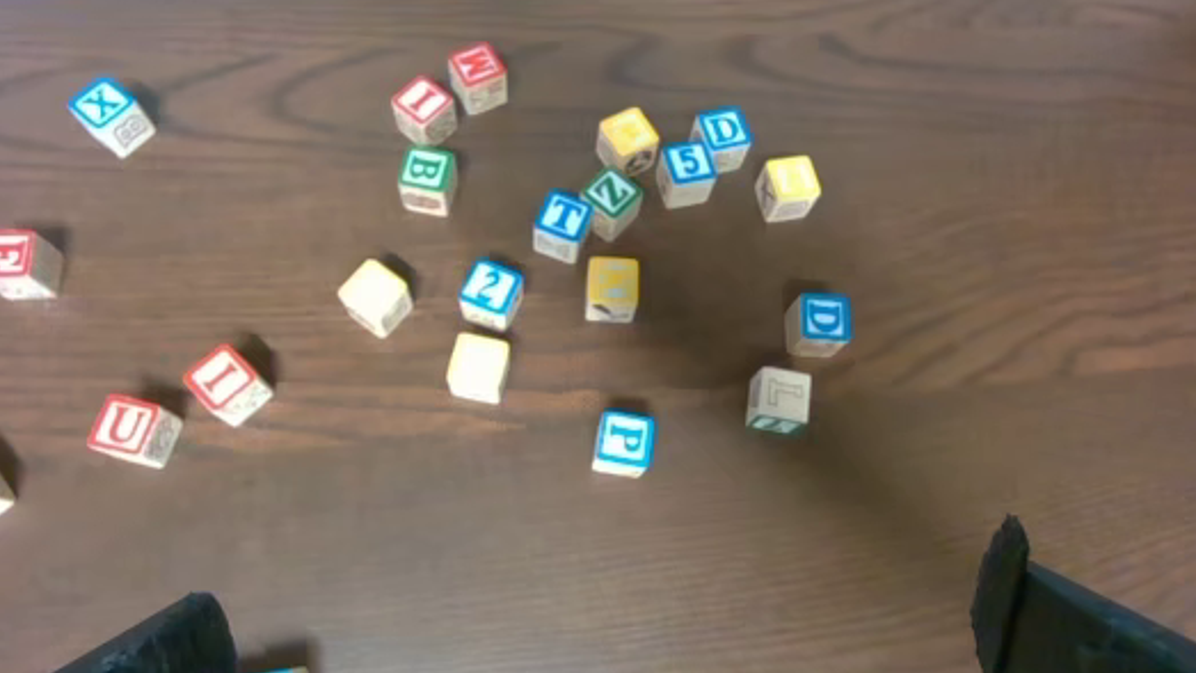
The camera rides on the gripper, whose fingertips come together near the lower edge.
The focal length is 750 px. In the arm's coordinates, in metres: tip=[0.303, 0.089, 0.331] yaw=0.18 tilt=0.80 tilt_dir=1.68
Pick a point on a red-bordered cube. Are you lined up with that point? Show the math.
Red-bordered cube: at (133, 433)
Spot straight below the gripper: (552, 660)
Error right in the image ≈ -0.230 m
Error up in the image ≈ 0.113 m
Image right, in the arm's axes = (cos(yaw), sin(yaw)) = (cos(0.18), sin(0.18)) = (0.984, 0.179)
Image up, in the arm's axes = (-sin(yaw), cos(yaw)) = (-0.179, 0.984)
Move = error right · image right + error up · image up = -0.230 · (0.984, 0.179) + 0.113 · (-0.179, 0.984) = (-0.247, 0.070) m
Goal = tip + move = (0.303, 0.089) + (-0.247, 0.070) = (0.056, 0.159) m
Distance to move = √((-0.247)² + 0.070²) = 0.257 m
Lined up (within 0.02 m)? 0.257 ≥ 0.02, so no
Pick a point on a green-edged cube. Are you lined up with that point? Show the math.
Green-edged cube: at (428, 165)
Spot straight below the gripper: (552, 660)
Error right in the image ≈ -0.086 m
Error up in the image ≈ 0.289 m
Image right, in the arm's axes = (cos(yaw), sin(yaw)) = (cos(0.18), sin(0.18)) = (0.984, 0.179)
Image up, in the arm's axes = (-sin(yaw), cos(yaw)) = (-0.179, 0.984)
Move = error right · image right + error up · image up = -0.086 · (0.984, 0.179) + 0.289 · (-0.179, 0.984) = (-0.136, 0.269) m
Goal = tip + move = (0.303, 0.089) + (-0.136, 0.269) = (0.167, 0.358) m
Distance to move = √((-0.136)² + 0.269²) = 0.301 m
Lined up (within 0.02 m)? 0.301 ≥ 0.02, so no
